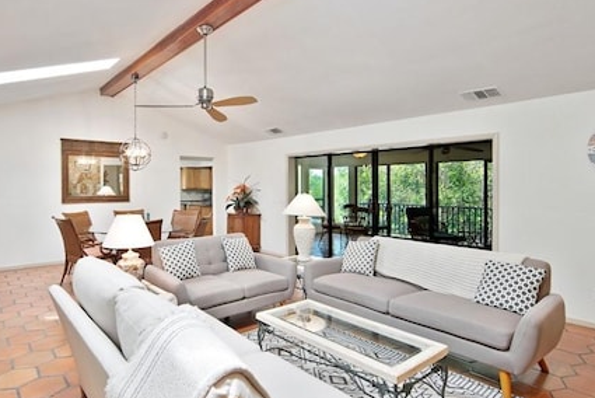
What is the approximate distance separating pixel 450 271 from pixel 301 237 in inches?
67.0

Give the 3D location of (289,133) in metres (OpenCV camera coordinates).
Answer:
(-0.21, -1.22, 7.09)

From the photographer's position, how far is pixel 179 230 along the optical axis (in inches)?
261

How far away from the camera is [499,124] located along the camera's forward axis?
4.81 m

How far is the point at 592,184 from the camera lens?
425 centimetres

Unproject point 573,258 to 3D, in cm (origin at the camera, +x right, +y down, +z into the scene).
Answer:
(277, 60, 440)

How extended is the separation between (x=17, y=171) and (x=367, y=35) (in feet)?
18.7

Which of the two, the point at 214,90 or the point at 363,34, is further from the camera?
the point at 214,90

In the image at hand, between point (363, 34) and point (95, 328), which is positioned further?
point (363, 34)

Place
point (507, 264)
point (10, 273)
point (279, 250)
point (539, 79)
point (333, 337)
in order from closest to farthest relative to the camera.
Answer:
point (333, 337)
point (507, 264)
point (539, 79)
point (10, 273)
point (279, 250)

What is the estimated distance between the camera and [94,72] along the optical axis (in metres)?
4.72

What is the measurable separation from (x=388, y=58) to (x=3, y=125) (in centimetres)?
579

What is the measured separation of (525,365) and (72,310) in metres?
2.80

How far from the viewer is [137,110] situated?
7.01 meters

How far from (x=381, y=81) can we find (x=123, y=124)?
485cm

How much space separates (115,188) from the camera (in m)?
6.84

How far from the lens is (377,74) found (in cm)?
452

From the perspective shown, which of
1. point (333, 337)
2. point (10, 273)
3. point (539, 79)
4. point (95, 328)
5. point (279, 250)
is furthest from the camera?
point (279, 250)

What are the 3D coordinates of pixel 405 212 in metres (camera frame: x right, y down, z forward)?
(1.54, 0.19, 5.98)

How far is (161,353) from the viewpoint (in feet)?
3.95

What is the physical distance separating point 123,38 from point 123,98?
11.7 feet

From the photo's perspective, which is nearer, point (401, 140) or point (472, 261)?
point (472, 261)

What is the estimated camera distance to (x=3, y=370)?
2.60m
